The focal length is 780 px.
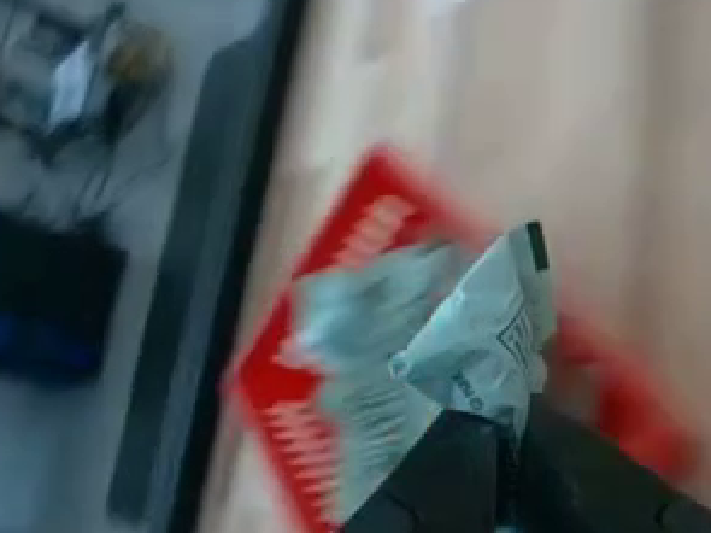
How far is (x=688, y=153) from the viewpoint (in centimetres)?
24.5

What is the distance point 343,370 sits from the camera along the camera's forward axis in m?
0.251

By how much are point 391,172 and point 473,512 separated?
0.210 meters

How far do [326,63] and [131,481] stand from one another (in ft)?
6.623

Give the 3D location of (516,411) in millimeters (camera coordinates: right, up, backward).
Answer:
(20, -18, -95)

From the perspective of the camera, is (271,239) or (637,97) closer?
(637,97)

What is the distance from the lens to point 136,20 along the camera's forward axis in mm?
3194

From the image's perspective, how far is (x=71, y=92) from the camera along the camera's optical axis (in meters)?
3.112

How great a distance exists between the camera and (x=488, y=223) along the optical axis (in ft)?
0.999

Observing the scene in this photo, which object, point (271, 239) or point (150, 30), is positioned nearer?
point (271, 239)

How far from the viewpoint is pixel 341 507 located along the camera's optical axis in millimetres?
245

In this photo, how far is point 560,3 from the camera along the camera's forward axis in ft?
1.012

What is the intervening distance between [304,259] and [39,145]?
10.738 feet

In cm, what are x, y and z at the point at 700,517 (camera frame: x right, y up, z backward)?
(3.1, -2.2, -6.6)

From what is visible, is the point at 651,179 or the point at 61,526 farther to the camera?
the point at 61,526

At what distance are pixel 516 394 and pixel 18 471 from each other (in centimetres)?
311.1

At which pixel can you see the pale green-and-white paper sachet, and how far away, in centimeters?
(483, 338), 10.2 centimeters

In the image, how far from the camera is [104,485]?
233.1 centimetres
